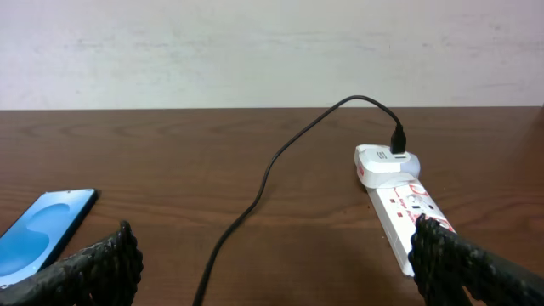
L/R of the phone w.r.t. gripper - Left.
forward TCP travel left to the phone - 6.2 inches.
